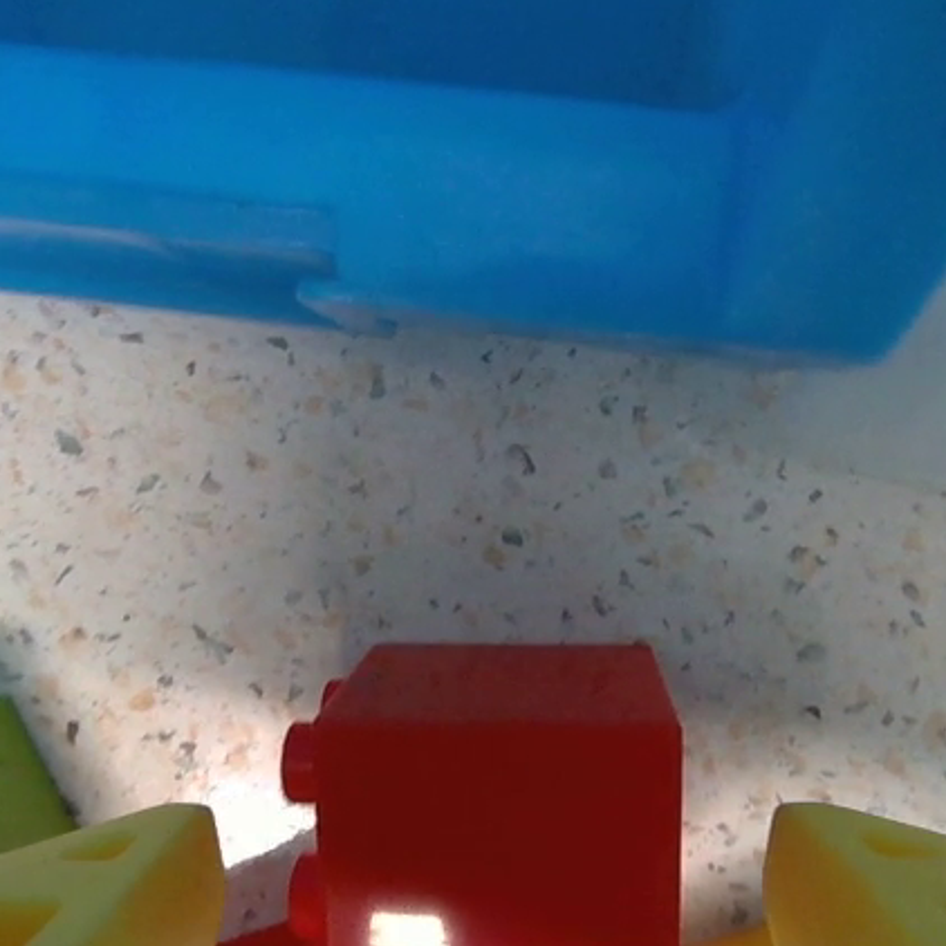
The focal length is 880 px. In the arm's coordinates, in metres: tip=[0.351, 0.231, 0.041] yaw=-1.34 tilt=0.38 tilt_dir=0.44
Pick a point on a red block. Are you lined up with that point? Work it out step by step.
Red block: at (492, 785)
Where the gripper would land: (491, 846)
Offset right in the image ≈ 0.001 m
Offset up in the image ≈ 0.007 m
Image right, in the arm's axes = (cos(yaw), sin(yaw)) = (cos(-1.34), sin(-1.34)) = (0.229, -0.973)
Image up, in the arm's axes = (-sin(yaw), cos(yaw)) = (0.973, 0.229)
Move = offset right · image right + offset up · image up = 0.001 · (0.229, -0.973) + 0.007 · (0.973, 0.229) = (0.007, 0.001) m
New position = tip + move = (0.351, 0.231) + (0.007, 0.001) = (0.358, 0.232) m
Distance to move = √(0.007² + 0.001²) = 0.007 m
Lined up (within 0.02 m)? 0.007 < 0.02, so yes
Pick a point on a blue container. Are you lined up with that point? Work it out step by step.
Blue container: at (687, 162)
Where the gripper would land: (491, 846)
Offset right in the image ≈ 0.015 m
Offset up in the image ≈ 0.061 m
Image right, in the arm's axes = (cos(yaw), sin(yaw)) = (cos(-1.34), sin(-1.34)) = (0.229, -0.973)
Image up, in the arm's axes = (-sin(yaw), cos(yaw)) = (0.973, 0.229)
Move = offset right · image right + offset up · image up = 0.015 · (0.229, -0.973) + 0.061 · (0.973, 0.229) = (0.063, -0.001) m
New position = tip + move = (0.351, 0.231) + (0.063, -0.001) = (0.414, 0.230) m
Distance to move = √(0.063² + (-0.001)²) = 0.063 m
Lined up (within 0.02 m)? 0.063 ≥ 0.02, so no
